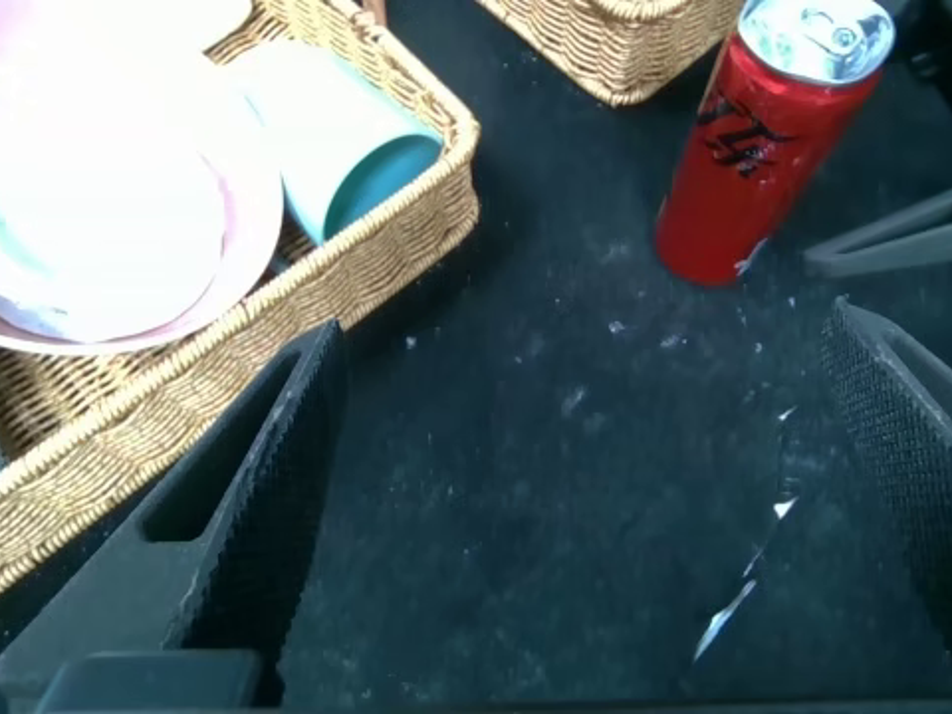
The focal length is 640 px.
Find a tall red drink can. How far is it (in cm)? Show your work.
Pixel: (754, 137)
Endpoints: (702, 99), (822, 162)
Span in the image = √((822 - 702)² + (162 - 99)²) = 136 px
True span ≈ 5.5 cm
Distance = focal length × true span / span in the image = 640 × 5.5 / 136 = 25.9 cm
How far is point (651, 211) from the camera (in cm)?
36.9
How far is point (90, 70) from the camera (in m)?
0.274
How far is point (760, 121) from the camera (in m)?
0.243
